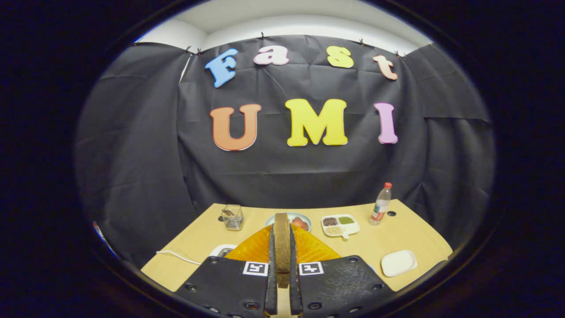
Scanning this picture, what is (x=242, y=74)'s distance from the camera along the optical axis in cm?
70.1

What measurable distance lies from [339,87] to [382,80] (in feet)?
1.271

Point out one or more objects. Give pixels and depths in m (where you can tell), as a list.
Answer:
- white cable (176, 255)
- glass holder (232, 217)
- orange ribbed plate (315, 251)
- white toaster (223, 251)
- wooden table (410, 234)
- red-capped bottle (381, 205): 0.484 m

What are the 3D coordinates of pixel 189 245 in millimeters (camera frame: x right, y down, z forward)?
(-394, 390, 366)

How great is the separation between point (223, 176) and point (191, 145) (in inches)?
12.00

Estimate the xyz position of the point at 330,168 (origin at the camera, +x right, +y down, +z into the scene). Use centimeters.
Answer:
(26.0, 4.3, 81.2)

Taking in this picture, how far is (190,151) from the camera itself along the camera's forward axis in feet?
2.416

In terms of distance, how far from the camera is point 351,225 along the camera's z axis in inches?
20.70

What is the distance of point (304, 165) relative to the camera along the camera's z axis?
81.4cm

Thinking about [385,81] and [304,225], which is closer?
[304,225]

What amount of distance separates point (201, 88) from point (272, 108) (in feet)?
1.727

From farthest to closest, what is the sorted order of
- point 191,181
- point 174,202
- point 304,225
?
point 191,181
point 174,202
point 304,225

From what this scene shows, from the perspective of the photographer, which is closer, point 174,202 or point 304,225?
point 304,225

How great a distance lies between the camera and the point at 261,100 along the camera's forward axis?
2.474ft

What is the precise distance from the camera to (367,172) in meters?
0.808

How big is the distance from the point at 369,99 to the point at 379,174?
1.877 feet

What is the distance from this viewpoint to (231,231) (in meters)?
0.521

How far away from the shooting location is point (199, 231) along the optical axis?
478 millimetres
